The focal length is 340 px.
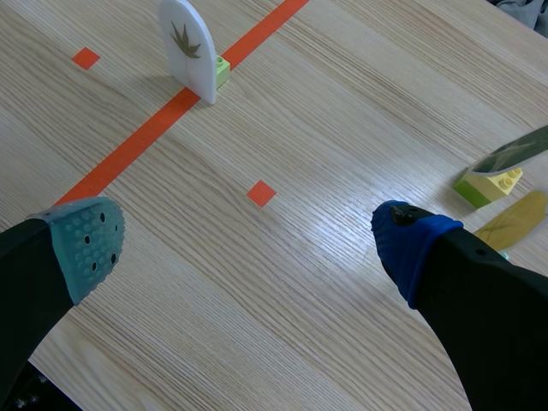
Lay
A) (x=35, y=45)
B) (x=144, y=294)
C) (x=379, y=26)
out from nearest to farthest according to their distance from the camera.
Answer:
1. (x=144, y=294)
2. (x=35, y=45)
3. (x=379, y=26)

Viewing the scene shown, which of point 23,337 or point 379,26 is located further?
point 379,26

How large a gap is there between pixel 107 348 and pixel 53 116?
212 millimetres

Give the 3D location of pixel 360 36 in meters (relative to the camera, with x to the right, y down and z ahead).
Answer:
(0.098, -0.201, 0.398)

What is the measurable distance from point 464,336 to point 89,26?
1.366 ft

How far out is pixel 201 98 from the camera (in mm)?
335

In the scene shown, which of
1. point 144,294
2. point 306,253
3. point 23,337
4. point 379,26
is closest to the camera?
point 23,337

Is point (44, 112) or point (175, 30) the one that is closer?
point (175, 30)

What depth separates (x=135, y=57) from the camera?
13.31 inches

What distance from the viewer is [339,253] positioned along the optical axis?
0.306 m

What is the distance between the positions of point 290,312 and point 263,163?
139 millimetres

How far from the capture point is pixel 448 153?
362 millimetres

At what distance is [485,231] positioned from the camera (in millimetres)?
265

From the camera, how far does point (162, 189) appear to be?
0.299 m

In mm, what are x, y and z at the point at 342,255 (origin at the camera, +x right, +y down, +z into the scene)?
(57, 47, 305)

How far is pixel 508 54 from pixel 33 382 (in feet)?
1.978

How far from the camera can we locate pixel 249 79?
35.2 cm

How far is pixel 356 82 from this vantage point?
1.226 ft

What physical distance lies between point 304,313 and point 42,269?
23.0 centimetres

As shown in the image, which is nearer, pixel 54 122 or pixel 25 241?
pixel 25 241

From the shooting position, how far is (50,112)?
1.000ft

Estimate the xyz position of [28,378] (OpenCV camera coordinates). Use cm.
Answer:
(-18.1, 12.6, 23.8)

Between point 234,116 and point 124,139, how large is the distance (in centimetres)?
10.5
